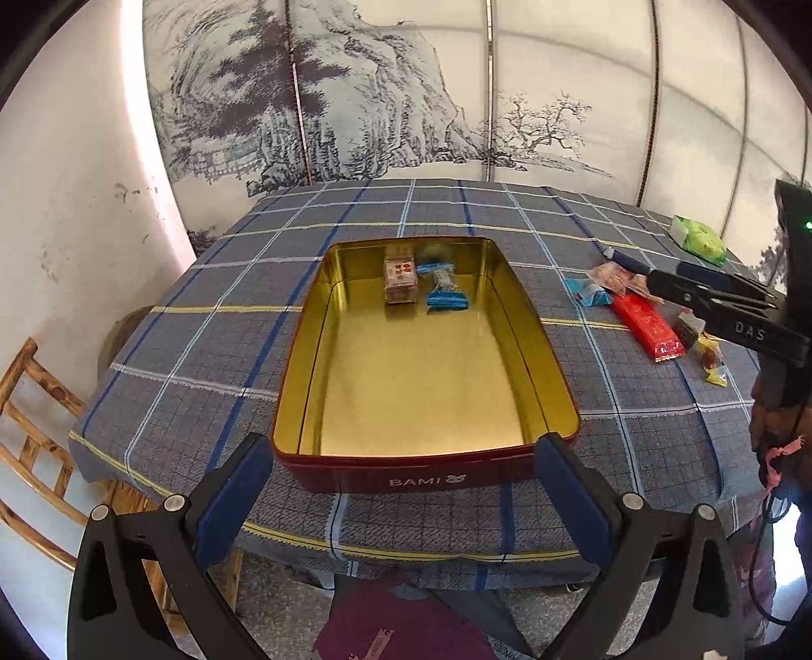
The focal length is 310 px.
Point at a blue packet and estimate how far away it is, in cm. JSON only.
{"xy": [588, 293], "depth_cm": 28.8}
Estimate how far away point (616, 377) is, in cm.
23.4
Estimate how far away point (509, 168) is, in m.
0.726
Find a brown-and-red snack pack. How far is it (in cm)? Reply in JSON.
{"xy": [400, 282], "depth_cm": 30.0}
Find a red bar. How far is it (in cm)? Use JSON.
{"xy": [647, 325], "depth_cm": 26.0}
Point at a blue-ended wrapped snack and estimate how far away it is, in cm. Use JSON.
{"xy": [445, 289], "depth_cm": 30.2}
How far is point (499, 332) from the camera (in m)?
0.282
